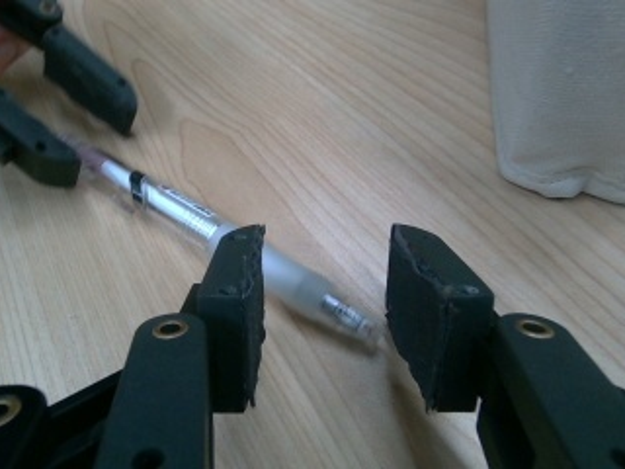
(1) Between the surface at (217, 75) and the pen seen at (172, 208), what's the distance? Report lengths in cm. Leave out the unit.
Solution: 7.8
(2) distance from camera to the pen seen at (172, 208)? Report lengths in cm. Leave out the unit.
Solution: 13.6
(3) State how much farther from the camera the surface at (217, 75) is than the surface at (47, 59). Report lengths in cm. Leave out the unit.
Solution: 3.1
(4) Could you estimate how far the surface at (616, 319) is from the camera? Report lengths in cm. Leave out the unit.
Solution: 10.7
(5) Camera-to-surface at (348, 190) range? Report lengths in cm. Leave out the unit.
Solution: 13.9
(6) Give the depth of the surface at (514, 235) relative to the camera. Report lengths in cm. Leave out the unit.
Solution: 12.3
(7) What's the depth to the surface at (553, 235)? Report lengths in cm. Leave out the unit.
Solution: 12.2
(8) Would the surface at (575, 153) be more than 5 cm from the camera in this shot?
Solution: yes
